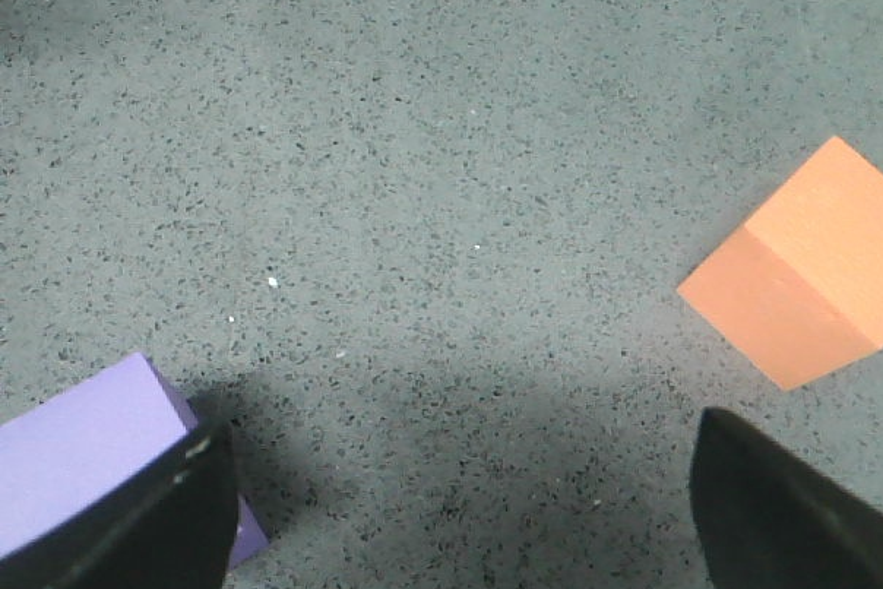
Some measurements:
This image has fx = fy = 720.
Operator: What move in the gripper's own frame would carry the fingertips to the purple cube located at (75, 474)?
Robot: Head 0.106 meters to the left, 0.046 meters down and 0.062 meters forward.
Operator: From the tips of the fingers, how far is it to the orange cube located at (813, 266)?
Robot: The fingertips are 0.178 meters from the orange cube located at (813, 266).
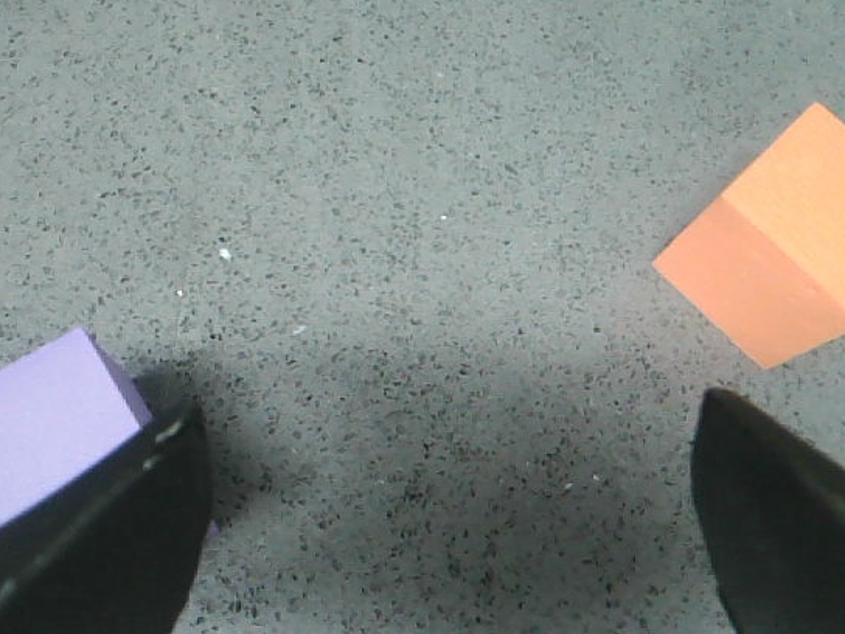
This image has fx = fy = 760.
Operator: From the tips of the fingers, how far is it to the purple cube located at (36, 426)?
Robot: The fingertips are 0.133 meters from the purple cube located at (36, 426).
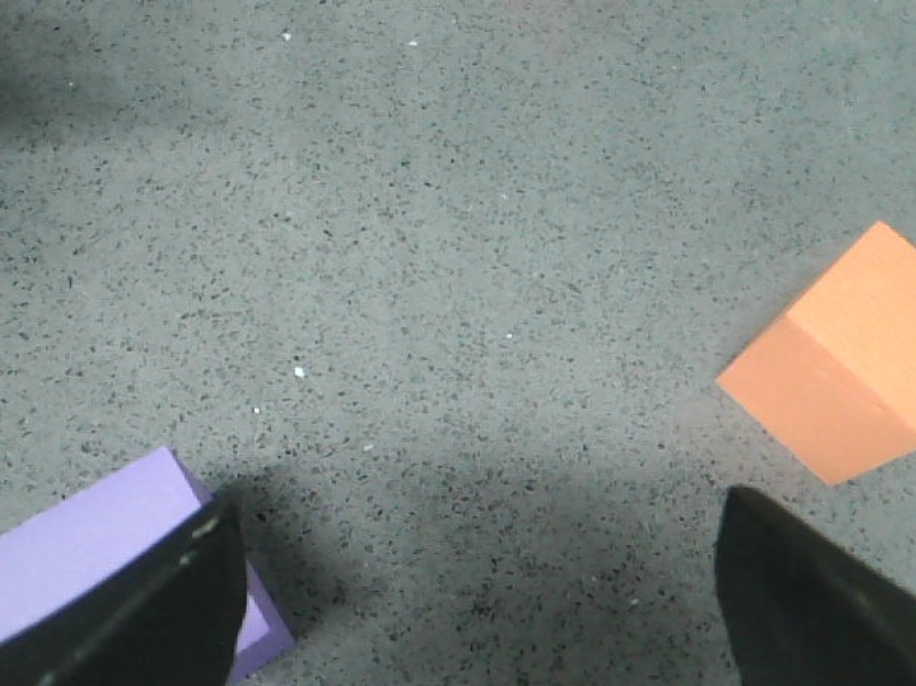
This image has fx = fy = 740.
Operator: From the tips of the fingers, how far is it to the purple cube located at (91, 562)?
Robot: The fingertips are 0.131 meters from the purple cube located at (91, 562).
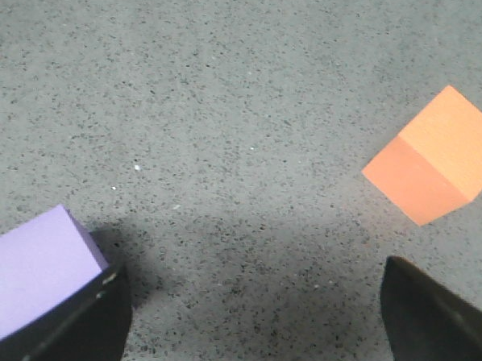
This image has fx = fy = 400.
Operator: From the tips of the fingers, how far is it to the orange cube located at (439, 155)?
Robot: The fingertips are 0.180 meters from the orange cube located at (439, 155).
